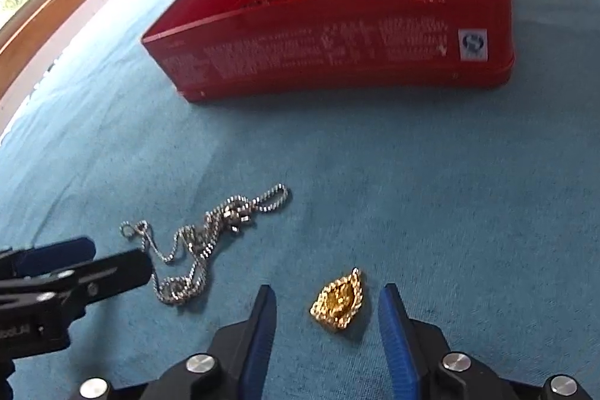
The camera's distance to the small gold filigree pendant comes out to 14.9 cm.
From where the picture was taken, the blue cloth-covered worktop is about 13.1 cm away.
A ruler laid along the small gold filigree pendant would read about 2.8 cm.
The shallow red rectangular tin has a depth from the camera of 19.3 cm.
